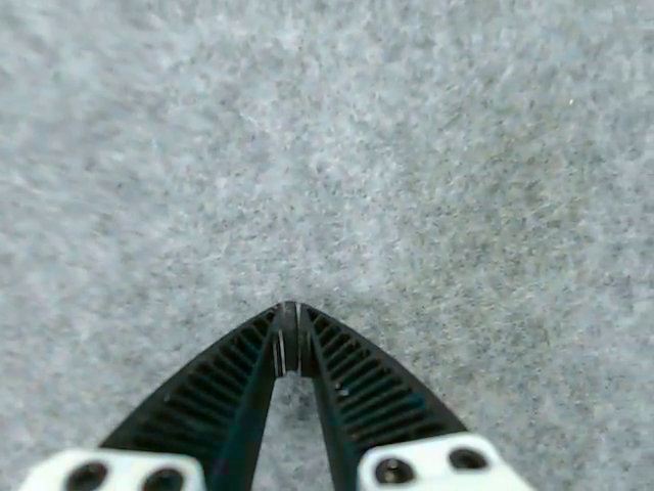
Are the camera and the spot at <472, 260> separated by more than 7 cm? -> yes
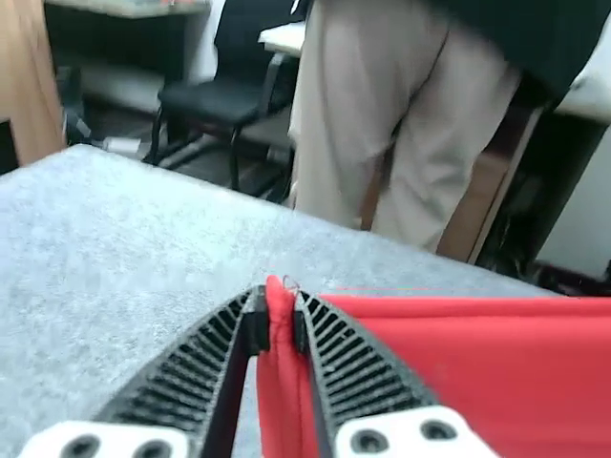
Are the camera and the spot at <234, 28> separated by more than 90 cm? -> yes
